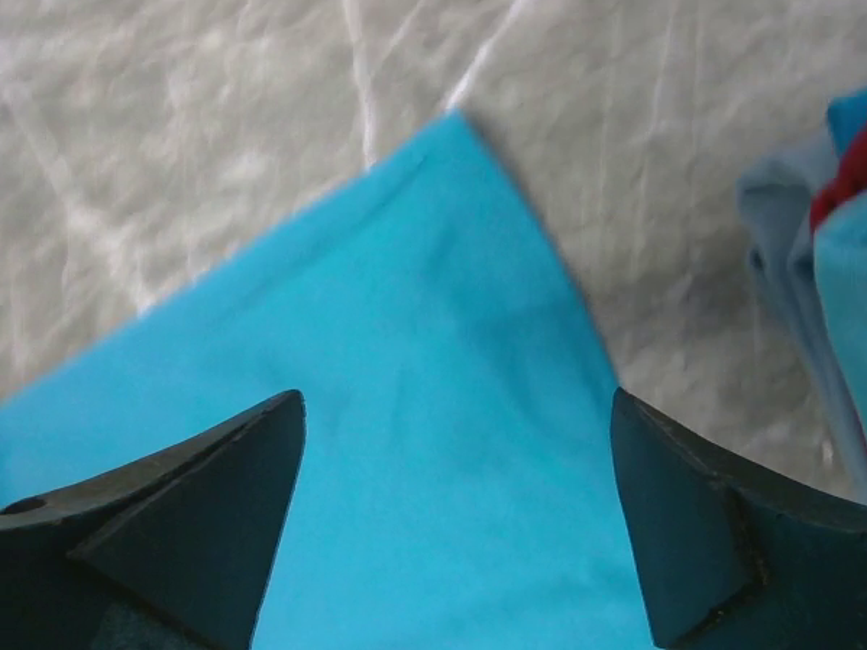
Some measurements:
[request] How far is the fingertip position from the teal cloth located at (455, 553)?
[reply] About 11.5 cm straight-line.
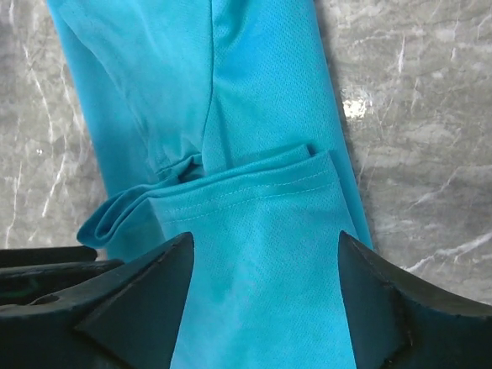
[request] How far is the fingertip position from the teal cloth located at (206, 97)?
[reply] About 10.5 cm straight-line.
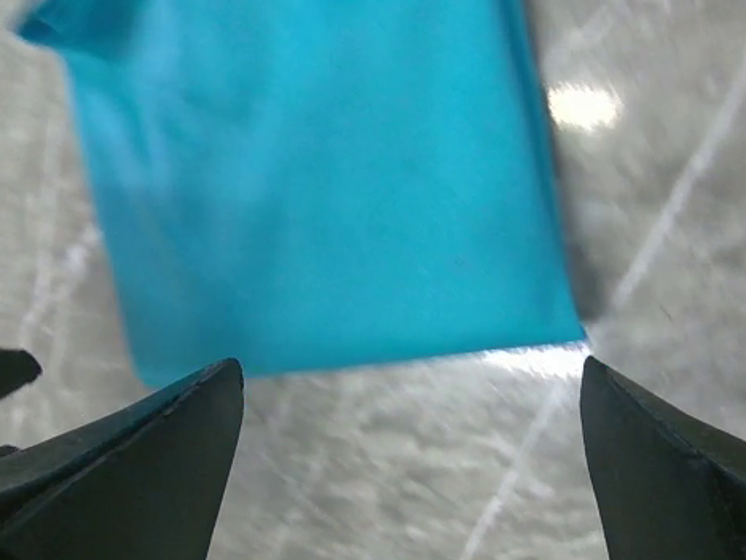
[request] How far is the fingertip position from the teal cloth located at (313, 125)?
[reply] About 11.9 cm straight-line.
